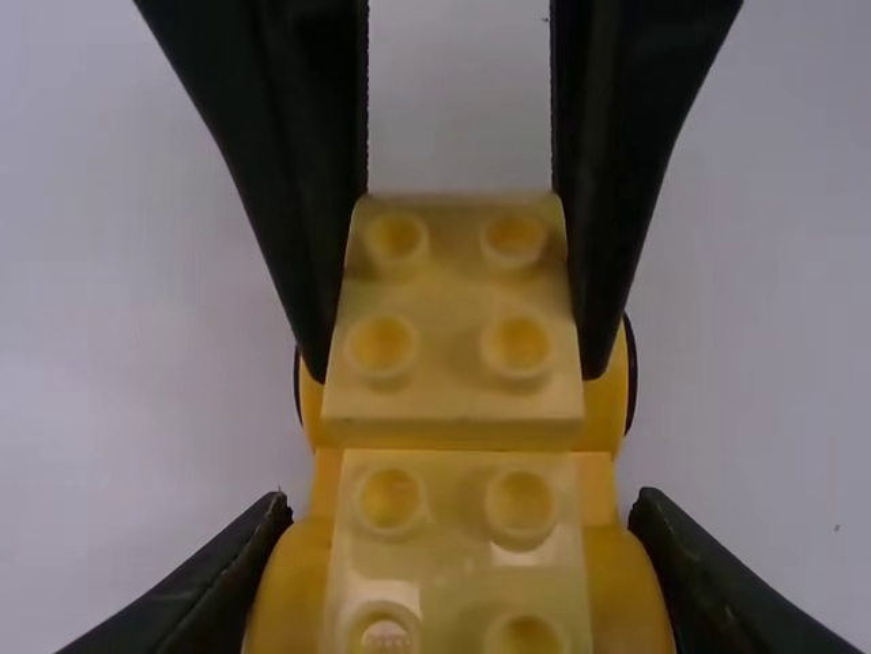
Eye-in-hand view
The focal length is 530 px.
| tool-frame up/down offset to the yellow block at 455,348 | up 40 mm |
